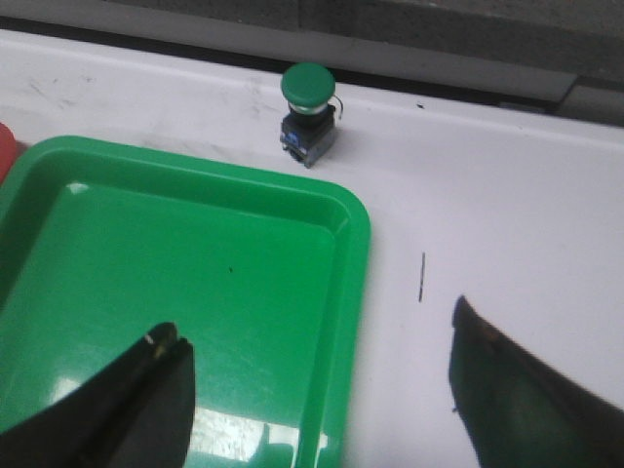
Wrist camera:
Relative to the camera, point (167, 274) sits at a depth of 13.4 inches.
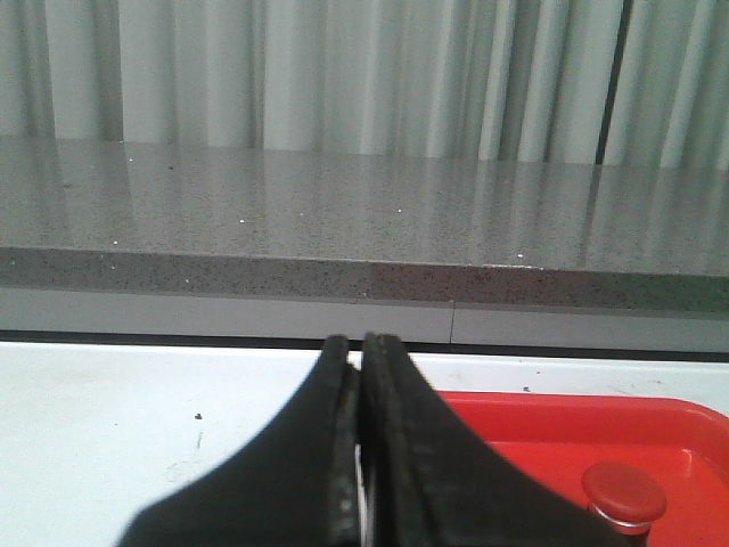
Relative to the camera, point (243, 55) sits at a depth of 42.2 inches.
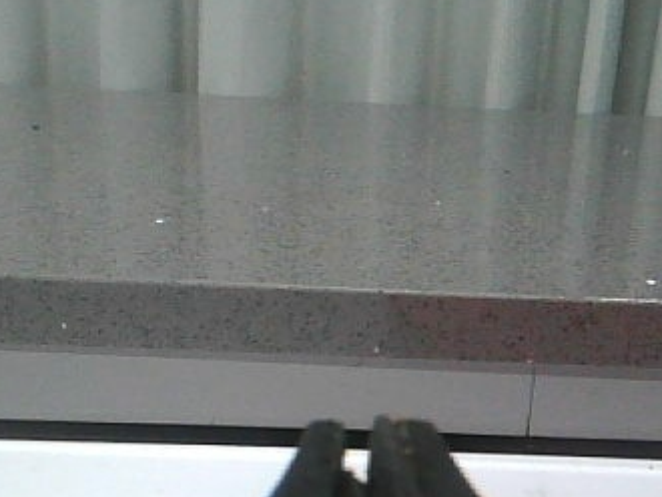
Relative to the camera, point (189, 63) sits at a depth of 45.7 inches.
